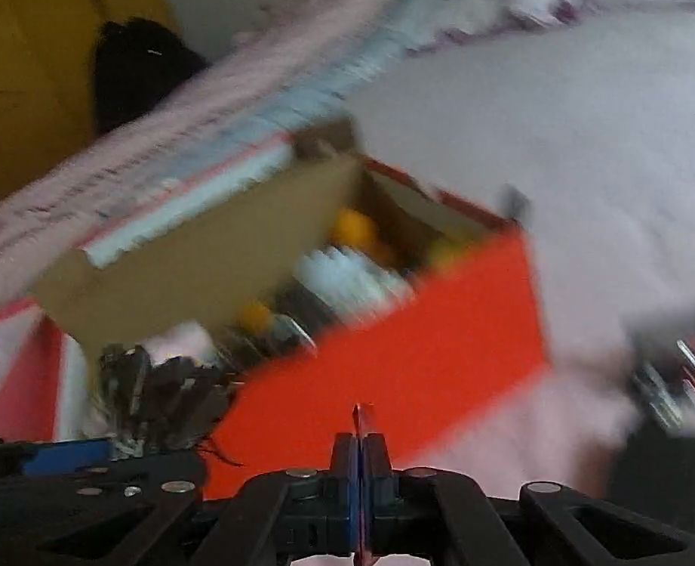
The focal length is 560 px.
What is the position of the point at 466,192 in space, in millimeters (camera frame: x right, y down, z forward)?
(146, -112, 676)

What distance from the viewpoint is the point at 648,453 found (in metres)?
0.274

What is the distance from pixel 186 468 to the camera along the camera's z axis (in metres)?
0.182

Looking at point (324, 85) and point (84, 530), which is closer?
point (84, 530)

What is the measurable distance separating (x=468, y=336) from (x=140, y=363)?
0.201 metres

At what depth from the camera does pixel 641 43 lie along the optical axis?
3.211 feet

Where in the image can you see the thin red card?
(362, 496)

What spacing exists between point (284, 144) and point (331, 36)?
858 mm

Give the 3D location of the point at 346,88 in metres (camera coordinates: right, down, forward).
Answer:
(-0.003, -0.500, 1.389)

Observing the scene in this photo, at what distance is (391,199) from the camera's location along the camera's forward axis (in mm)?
506

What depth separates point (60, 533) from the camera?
0.223 ft

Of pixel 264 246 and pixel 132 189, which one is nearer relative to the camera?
pixel 264 246

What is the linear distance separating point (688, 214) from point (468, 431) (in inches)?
12.65

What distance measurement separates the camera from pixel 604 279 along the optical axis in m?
0.446

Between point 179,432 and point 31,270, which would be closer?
point 179,432

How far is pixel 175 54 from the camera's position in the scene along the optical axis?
2.580 m

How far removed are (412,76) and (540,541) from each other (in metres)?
1.342

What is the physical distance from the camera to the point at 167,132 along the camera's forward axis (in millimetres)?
1042
